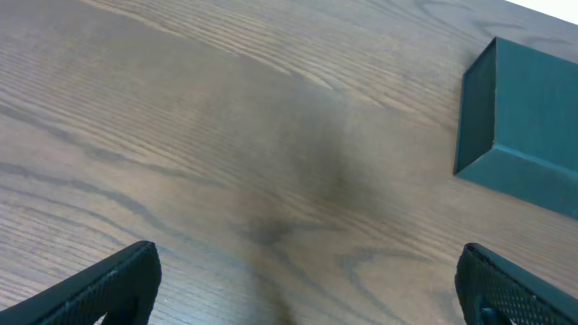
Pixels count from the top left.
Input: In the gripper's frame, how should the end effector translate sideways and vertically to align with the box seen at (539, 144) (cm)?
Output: It's 25.0 cm right and 7.9 cm down.
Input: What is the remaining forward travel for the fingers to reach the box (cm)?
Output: Roughly 24.0 cm.
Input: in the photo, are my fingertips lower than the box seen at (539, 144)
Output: Yes.
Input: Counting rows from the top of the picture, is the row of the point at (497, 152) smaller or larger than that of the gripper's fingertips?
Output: The row number is smaller for the point at (497, 152).
